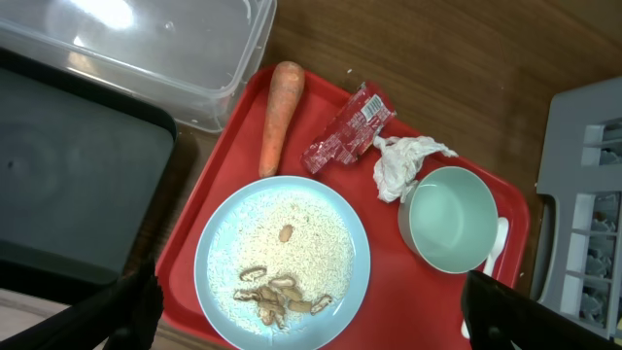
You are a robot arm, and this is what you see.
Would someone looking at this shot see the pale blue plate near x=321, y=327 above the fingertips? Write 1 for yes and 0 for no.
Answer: 0
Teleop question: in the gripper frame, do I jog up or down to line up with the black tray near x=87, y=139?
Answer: Down
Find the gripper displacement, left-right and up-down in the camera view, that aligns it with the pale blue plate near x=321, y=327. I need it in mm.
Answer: Right 11 millimeters; down 223 millimeters
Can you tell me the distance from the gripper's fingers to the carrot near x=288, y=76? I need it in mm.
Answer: 274 millimeters
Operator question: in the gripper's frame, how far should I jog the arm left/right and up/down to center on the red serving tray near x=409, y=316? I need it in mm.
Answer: Right 118 millimeters; down 245 millimeters
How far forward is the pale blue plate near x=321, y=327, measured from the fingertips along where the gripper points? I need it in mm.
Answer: 162 millimeters
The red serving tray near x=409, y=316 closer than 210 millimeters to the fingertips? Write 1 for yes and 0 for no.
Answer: 0
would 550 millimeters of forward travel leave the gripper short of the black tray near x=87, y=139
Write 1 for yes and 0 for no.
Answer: 0
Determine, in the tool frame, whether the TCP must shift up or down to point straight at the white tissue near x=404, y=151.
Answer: Down
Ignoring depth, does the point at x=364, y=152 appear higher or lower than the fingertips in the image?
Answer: Higher
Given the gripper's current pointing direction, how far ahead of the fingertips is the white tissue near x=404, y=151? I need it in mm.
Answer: 271 millimeters
